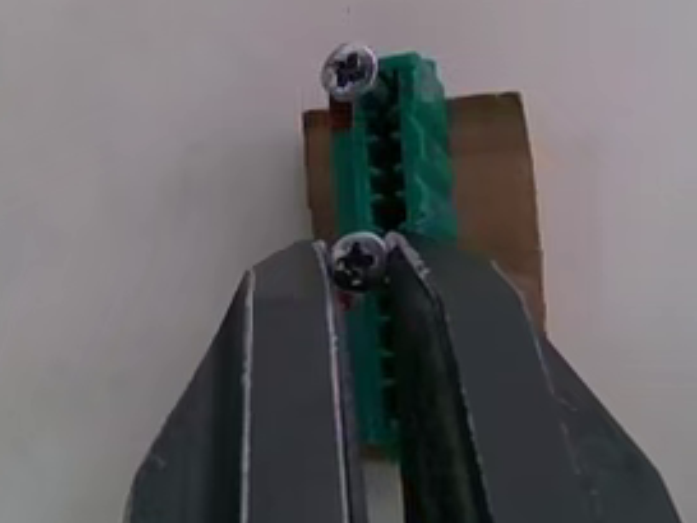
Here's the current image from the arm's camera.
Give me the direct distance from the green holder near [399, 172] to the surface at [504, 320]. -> 0.040 meters
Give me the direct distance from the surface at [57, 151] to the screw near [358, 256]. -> 0.058 meters
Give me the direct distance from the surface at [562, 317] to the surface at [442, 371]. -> 0.062 meters
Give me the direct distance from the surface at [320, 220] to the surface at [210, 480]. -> 0.058 meters
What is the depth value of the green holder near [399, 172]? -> 0.115 meters
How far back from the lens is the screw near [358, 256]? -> 0.099 meters
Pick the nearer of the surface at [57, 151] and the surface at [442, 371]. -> the surface at [442, 371]
